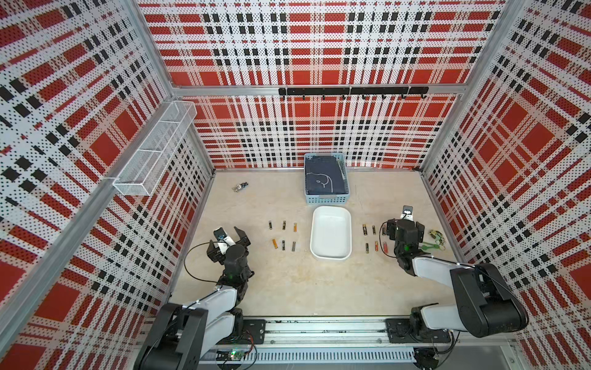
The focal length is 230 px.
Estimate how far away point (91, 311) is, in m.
0.58
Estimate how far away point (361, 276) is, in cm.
87.6
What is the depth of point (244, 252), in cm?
67.2
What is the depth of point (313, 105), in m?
1.00
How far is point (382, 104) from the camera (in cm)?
99.3
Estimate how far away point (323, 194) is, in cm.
101.5
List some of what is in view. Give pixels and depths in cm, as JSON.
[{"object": "small toy figure keychain", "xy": [236, 188], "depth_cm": 113.0}, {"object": "black hook rail", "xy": [404, 90], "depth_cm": 90.1}, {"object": "white wire mesh shelf", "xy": [143, 172], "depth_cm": 70.7}, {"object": "folded dark blue garment", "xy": [324, 174], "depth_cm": 109.7}]
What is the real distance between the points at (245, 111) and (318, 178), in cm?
44.6
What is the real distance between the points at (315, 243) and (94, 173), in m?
0.75
